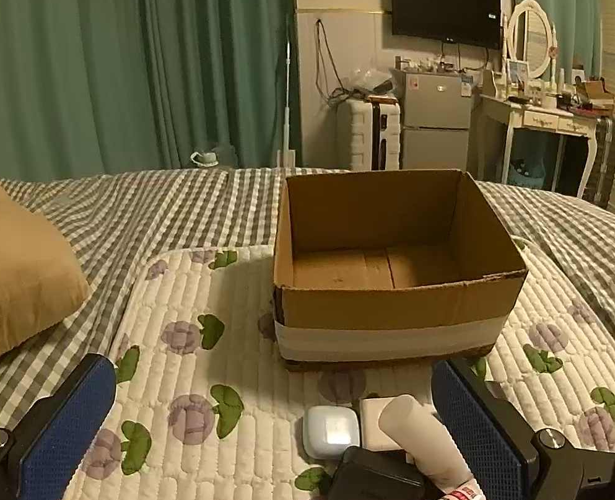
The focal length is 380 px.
quilted flower mat pixel - <196, 476>
lens-to-gray check bed seen at <178, 209> distance - 22.2 inches.
deeper object, the surface at <225, 390> vs the surface at <376, 46> - The surface at <376, 46>.
distance between the surface at <129, 450> and the surface at <21, 92> - 49.6 inches.
